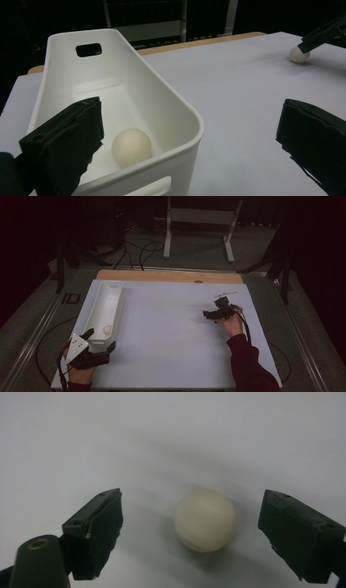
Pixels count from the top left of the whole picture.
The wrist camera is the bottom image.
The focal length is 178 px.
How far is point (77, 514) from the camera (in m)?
0.069
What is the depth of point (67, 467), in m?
0.162
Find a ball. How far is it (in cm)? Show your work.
Position in the image: (205, 521)
Edges: (174, 514), (236, 526)
Apparent span = √((236 - 174)² + (526 - 514)²) = 63 px
True span ≈ 3.8 cm
Distance from the camera = focal length × true span / apparent span = 178 × 3.8 / 63 = 10.7 cm
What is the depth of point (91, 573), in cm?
6.7
